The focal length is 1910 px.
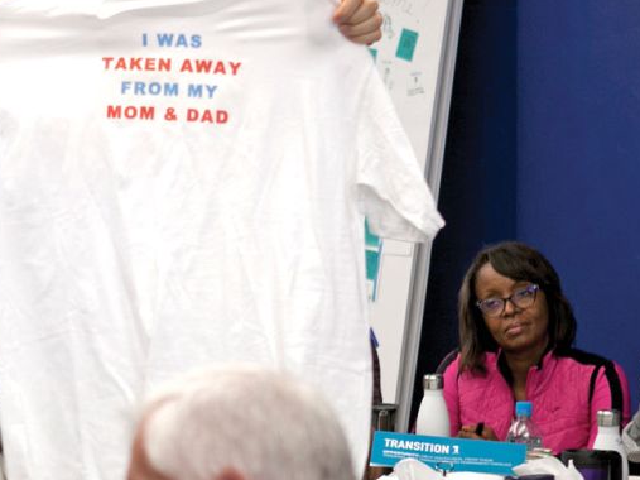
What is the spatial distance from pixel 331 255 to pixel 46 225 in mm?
401

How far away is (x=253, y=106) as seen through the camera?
270cm

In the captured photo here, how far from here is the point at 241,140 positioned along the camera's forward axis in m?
2.70

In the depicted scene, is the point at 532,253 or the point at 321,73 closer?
the point at 321,73

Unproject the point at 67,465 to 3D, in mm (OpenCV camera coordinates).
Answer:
(-343, 308, 2598)

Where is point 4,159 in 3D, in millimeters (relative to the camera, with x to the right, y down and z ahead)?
(-428, -109, 2575)

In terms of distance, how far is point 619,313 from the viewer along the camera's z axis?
539 cm

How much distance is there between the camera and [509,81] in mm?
5605

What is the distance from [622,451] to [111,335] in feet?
3.55

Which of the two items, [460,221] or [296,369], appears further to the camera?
[460,221]

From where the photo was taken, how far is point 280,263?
2685 mm

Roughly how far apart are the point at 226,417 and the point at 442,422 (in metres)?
2.29

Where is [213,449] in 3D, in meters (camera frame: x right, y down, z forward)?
(-0.09, 0.17, 1.58)

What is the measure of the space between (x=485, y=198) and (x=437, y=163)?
0.28 m

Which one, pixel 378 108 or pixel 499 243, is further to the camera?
pixel 499 243

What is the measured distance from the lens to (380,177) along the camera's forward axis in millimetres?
2724

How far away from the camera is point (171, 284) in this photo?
265cm

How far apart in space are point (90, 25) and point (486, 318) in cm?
202

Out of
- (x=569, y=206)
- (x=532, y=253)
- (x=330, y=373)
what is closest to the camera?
(x=330, y=373)

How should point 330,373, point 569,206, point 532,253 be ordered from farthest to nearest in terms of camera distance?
point 569,206
point 532,253
point 330,373

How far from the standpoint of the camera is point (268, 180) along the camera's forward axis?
2701mm

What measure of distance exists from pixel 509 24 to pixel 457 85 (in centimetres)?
27

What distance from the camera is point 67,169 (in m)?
2.62
